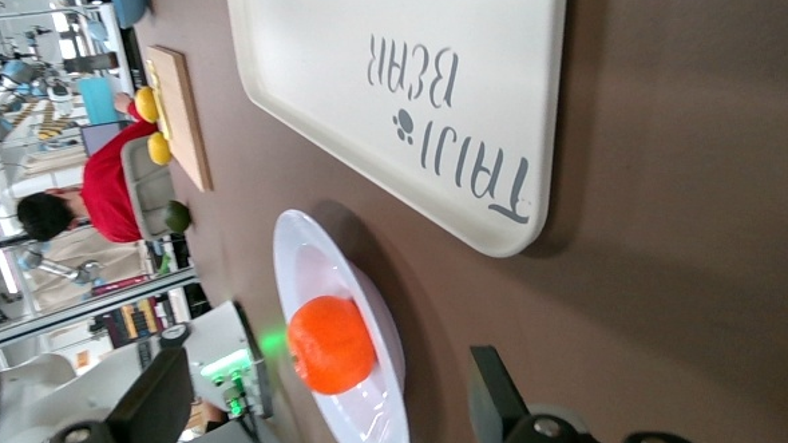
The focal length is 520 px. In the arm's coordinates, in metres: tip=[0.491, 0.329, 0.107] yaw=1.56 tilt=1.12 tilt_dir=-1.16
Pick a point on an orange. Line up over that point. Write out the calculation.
Orange: at (331, 347)
Going straight down, the gripper lands at: (567, 256)
Error right in the image ≈ -0.141 m
Error up in the image ≈ -0.160 m
Image right, in the arm's axes = (cos(yaw), sin(yaw)) = (cos(1.56), sin(1.56)) = (0.011, 1.000)
Image up, in the arm's axes = (-sin(yaw), cos(yaw)) = (-1.000, 0.011)
Move = error right * image right + error up * image up = -0.141 * (0.011, 1.000) + (-0.160) * (-1.000, 0.011) = (0.158, -0.143) m
Target = tip + move = (0.491, 0.329) + (0.158, -0.143) = (0.649, 0.186) m
Length of the move = sqrt(0.158^2 + (-0.143)^2) = 0.213 m
Lined up already (within 0.02 m)? 0.213 >= 0.02, so no
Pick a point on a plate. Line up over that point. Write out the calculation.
Plate: at (367, 418)
Going straight down, the gripper lands at: (567, 256)
Error right in the image ≈ -0.130 m
Error up in the image ≈ -0.242 m
Image right, in the arm's axes = (cos(yaw), sin(yaw)) = (cos(1.56), sin(1.56)) = (0.011, 1.000)
Image up, in the arm's axes = (-sin(yaw), cos(yaw)) = (-1.000, 0.011)
Move = error right * image right + error up * image up = -0.130 * (0.011, 1.000) + (-0.242) * (-1.000, 0.011) = (0.241, -0.133) m
Target = tip + move = (0.491, 0.329) + (0.241, -0.133) = (0.732, 0.196) m
Length of the move = sqrt(0.241^2 + (-0.133)^2) = 0.275 m
Lined up already (within 0.02 m)? 0.275 >= 0.02, so no
